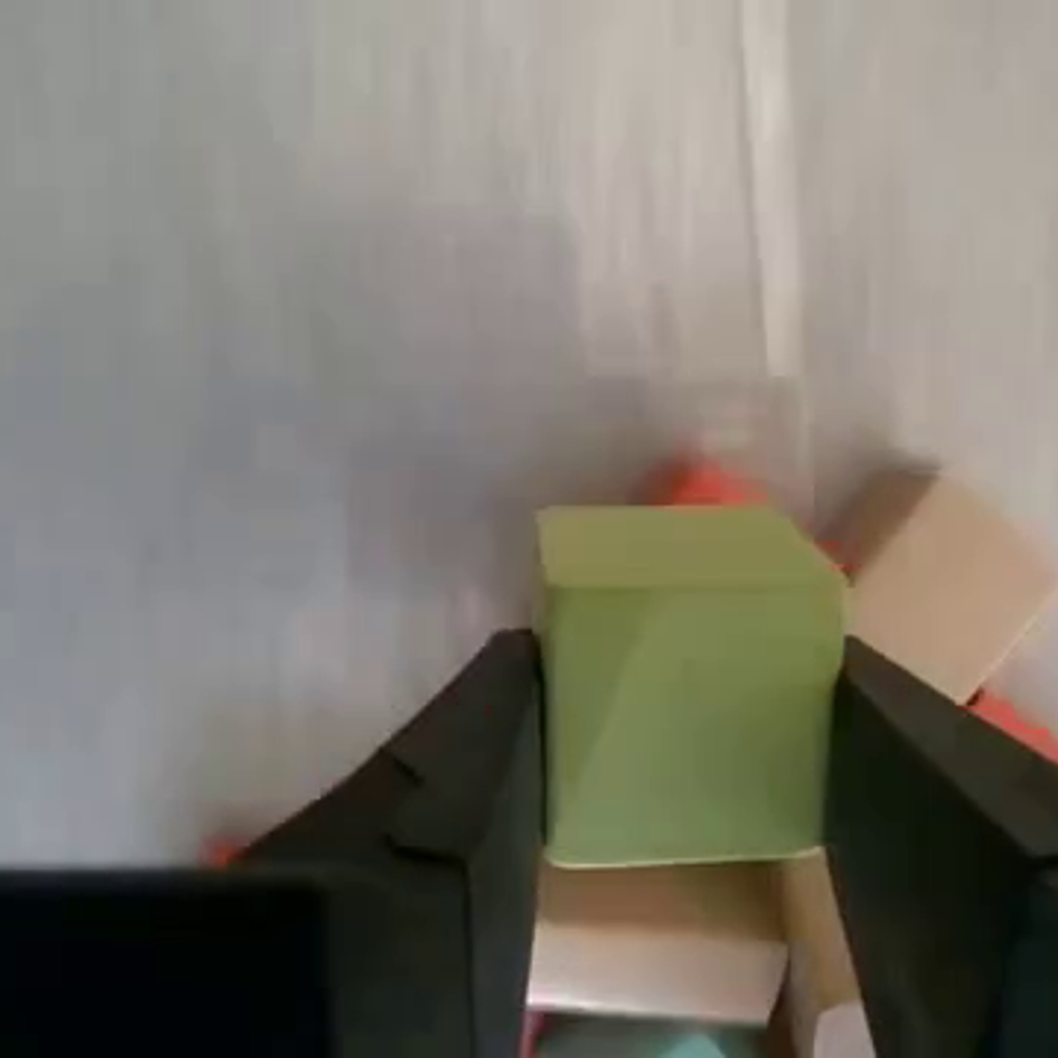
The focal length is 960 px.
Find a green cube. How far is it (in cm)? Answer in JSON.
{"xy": [692, 630], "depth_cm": 9.4}
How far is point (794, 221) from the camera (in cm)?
14.9
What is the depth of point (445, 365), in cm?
14.8
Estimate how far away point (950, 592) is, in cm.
14.8
